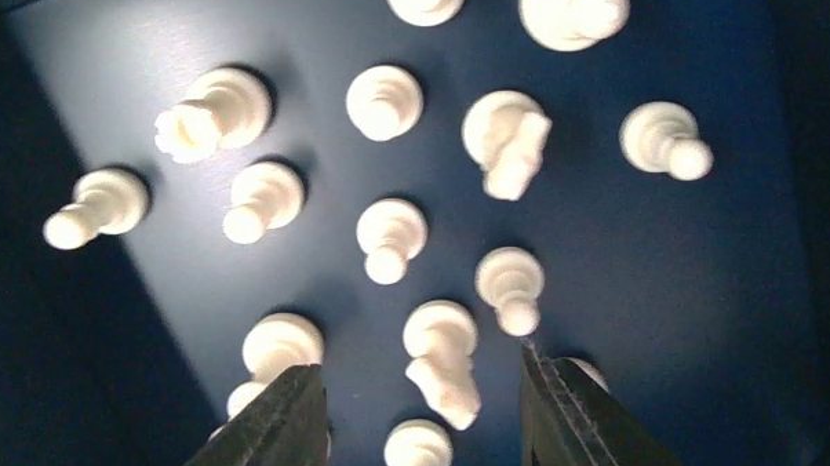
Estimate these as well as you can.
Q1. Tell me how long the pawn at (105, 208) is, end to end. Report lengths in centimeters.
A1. Maybe 2.3 cm.

